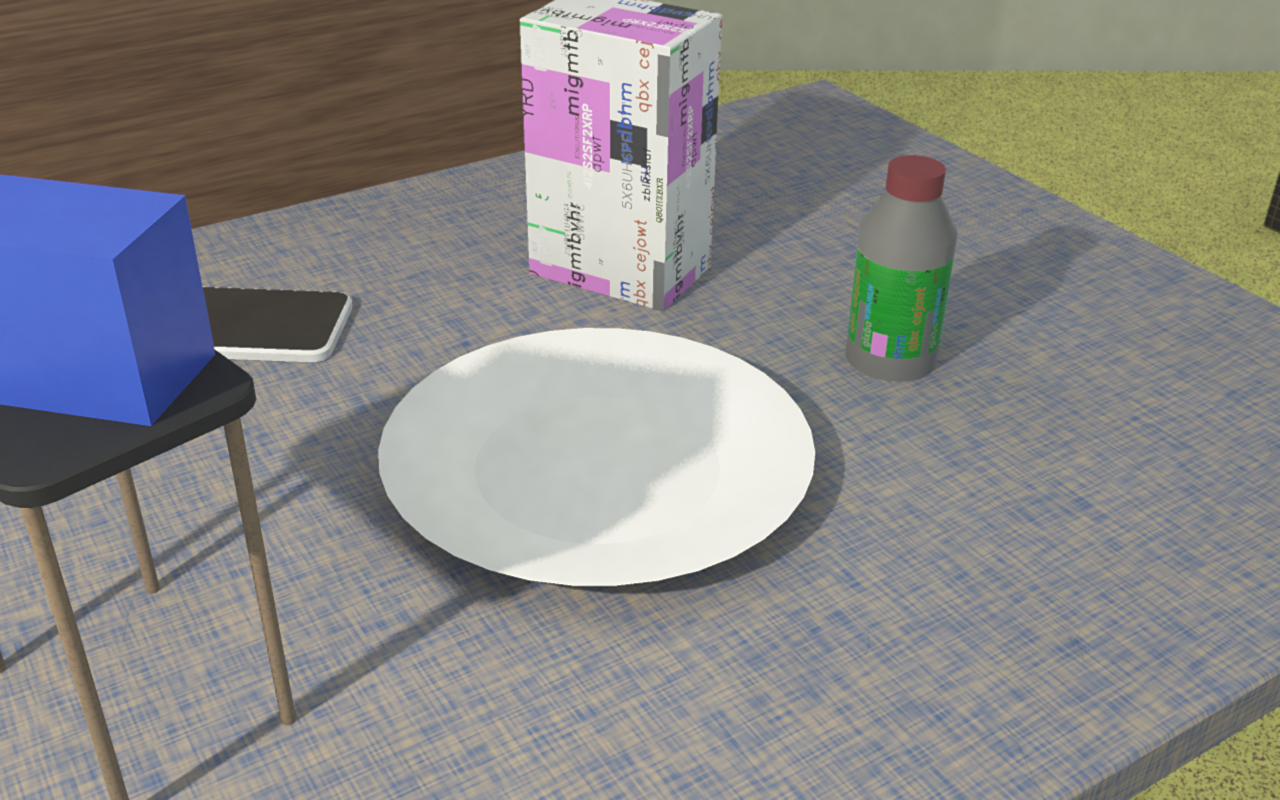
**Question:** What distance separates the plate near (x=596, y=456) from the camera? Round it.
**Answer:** 69 cm

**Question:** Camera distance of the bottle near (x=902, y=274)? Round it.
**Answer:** 72 cm

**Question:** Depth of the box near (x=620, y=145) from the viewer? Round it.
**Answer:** 77 cm

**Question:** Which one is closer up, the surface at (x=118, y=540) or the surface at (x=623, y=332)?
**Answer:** the surface at (x=118, y=540)

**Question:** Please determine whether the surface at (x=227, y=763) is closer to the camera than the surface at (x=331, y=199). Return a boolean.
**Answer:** true

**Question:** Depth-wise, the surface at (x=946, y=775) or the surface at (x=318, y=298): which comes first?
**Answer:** the surface at (x=946, y=775)

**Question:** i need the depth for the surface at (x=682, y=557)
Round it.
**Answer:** 61 cm

